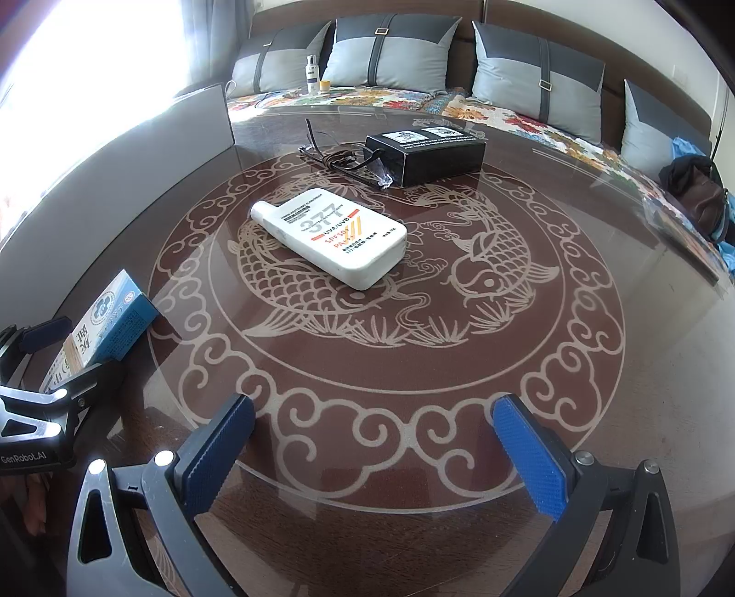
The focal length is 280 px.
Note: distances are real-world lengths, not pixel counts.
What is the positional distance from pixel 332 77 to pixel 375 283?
48.56 inches

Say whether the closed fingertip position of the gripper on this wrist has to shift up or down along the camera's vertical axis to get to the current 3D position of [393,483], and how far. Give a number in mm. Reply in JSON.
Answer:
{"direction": "down", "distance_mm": 28}

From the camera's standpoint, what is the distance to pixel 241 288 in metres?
0.154

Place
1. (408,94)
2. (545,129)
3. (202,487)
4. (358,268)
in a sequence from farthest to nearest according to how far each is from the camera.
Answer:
(408,94), (545,129), (358,268), (202,487)

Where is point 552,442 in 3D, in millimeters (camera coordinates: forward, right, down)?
(70, 57, 40)

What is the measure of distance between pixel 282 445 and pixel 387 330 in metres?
0.072

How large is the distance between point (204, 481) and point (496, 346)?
136 mm

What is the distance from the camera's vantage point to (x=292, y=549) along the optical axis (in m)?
0.079

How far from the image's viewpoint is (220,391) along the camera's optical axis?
0.118 m

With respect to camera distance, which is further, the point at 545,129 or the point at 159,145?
the point at 545,129

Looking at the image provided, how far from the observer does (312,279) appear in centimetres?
15.7

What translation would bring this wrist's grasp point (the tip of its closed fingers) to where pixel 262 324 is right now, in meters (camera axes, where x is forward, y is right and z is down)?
(0.011, -0.059, -0.032)

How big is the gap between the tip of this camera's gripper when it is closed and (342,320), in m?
0.040

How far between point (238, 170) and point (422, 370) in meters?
0.284

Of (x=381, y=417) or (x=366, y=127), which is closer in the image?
(x=381, y=417)

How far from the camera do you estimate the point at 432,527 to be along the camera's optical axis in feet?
0.280

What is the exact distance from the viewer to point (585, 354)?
0.417 feet

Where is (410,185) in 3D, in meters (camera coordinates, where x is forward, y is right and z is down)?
(0.218, 0.032, -0.109)

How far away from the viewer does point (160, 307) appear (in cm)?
14.7

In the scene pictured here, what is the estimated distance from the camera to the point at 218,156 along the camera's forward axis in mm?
294

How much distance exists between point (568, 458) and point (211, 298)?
0.185 m

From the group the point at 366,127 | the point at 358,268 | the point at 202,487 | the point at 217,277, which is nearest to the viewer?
the point at 202,487

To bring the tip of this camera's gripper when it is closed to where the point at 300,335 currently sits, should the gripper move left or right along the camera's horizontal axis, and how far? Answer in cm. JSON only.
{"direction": "left", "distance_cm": 3.6}

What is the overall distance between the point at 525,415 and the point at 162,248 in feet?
0.869

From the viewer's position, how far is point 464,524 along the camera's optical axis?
85 mm

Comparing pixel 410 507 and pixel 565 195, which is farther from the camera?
pixel 565 195

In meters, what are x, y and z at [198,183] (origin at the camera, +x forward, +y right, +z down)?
(0.249, -0.195, -0.150)
